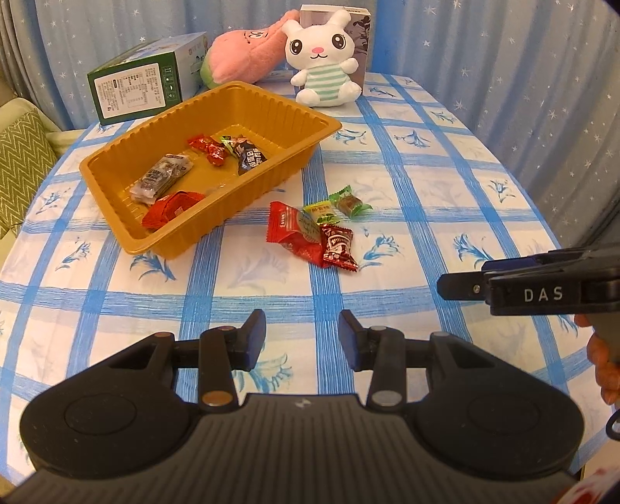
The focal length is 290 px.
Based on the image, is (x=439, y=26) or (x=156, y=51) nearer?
(x=156, y=51)

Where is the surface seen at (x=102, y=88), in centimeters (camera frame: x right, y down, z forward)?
(-39.8, -31.1, 40.7)

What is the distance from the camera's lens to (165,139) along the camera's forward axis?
35.5 cm

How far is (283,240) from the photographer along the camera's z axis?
0.810ft

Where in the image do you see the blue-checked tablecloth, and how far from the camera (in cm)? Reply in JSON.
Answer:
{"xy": [388, 182], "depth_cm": 36.1}

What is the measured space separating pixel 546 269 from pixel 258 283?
229 mm

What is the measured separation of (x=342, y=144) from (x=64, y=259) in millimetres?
413

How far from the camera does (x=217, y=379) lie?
0.220 feet

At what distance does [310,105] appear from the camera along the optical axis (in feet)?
1.53

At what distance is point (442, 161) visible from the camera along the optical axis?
0.40 metres

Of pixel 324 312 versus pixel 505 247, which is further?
pixel 505 247

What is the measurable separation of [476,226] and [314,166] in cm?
22.6

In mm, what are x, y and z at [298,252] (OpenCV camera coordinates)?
(-4, 7, 276)

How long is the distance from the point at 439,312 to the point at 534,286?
0.459 feet

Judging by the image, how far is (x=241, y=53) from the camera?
0.46m

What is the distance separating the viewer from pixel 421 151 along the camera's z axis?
0.41 metres

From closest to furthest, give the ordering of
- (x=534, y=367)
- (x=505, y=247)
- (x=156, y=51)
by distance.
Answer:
(x=534, y=367) → (x=505, y=247) → (x=156, y=51)

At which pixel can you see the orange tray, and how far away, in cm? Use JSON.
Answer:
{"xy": [116, 171], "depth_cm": 32.0}

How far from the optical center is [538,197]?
0.87 m
